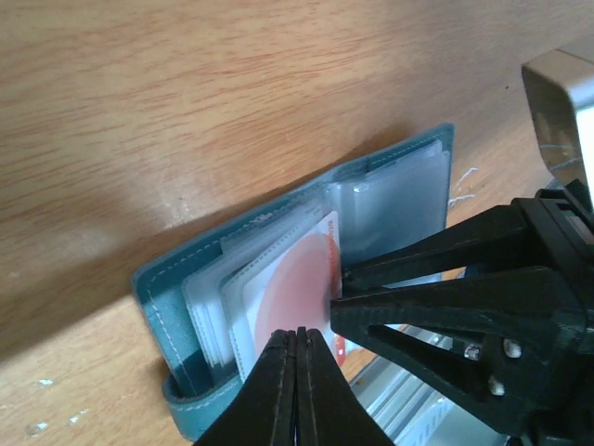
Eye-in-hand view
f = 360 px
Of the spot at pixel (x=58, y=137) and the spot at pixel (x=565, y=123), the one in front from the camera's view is the spot at pixel (x=58, y=137).
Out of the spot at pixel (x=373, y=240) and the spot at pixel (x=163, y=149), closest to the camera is the spot at pixel (x=163, y=149).
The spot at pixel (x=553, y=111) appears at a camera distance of 4.2 inches.
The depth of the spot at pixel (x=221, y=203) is 4.5 inches.
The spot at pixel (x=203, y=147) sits 4.2 inches from the camera.
